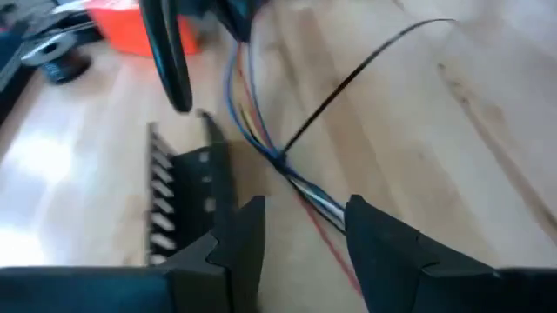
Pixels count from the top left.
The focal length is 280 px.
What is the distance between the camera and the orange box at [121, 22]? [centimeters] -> It's 33.9 cm away.
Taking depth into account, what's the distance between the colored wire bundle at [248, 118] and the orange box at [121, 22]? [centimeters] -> Roughly 21.7 cm in a straight line.
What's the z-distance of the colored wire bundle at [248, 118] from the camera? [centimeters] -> Close to 27.2 cm.
